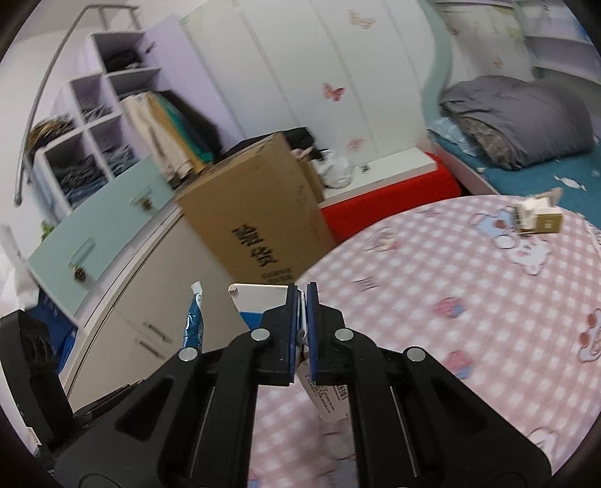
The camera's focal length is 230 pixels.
- closer one (the point at (470, 89), the point at (358, 275)): the point at (358, 275)
- larger camera distance the point at (295, 189) or the point at (358, 187): the point at (358, 187)
- nearer item, the point at (386, 175) vs the point at (367, 258): the point at (367, 258)
- straight-line distance the point at (386, 175) to the point at (233, 46): 1.196 m
- the point at (233, 46) depth from viewpoint: 1.022 m
